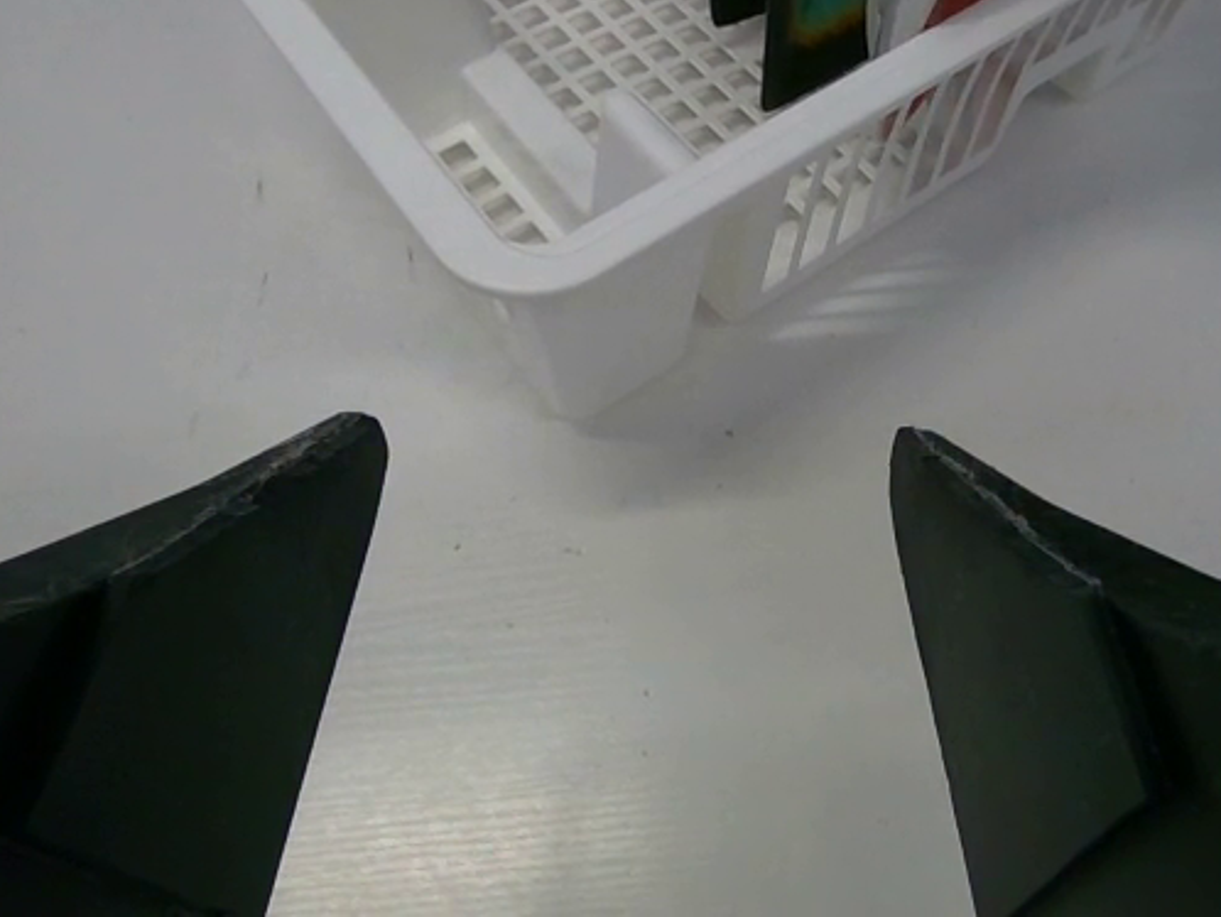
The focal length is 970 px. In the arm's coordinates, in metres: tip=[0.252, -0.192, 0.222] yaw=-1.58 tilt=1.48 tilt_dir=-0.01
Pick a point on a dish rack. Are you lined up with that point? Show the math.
Dish rack: pixel (525, 167)
Spot straight below the gripper: (619, 734)
Gap right in the picture: about -0.048 m
Gap up in the picture: about 0.220 m
Picture right, in the arm's axes = (cos(yaw), sin(yaw)) = (cos(-1.58), sin(-1.58)) = (-0.009, -1.000)
Picture up, in the arm's axes = (-sin(yaw), cos(yaw)) = (1.000, -0.009)
Move = gap right * picture right + gap up * picture up = -0.048 * (-0.009, -1.000) + 0.220 * (1.000, -0.009) = (0.220, 0.046) m
Target = tip + move = (0.252, -0.192) + (0.220, 0.046) = (0.472, -0.146) m
Length of the move = sqrt(0.220^2 + 0.046^2) = 0.225 m
Lined up (within 0.02 m)? 0.225 >= 0.02, so no
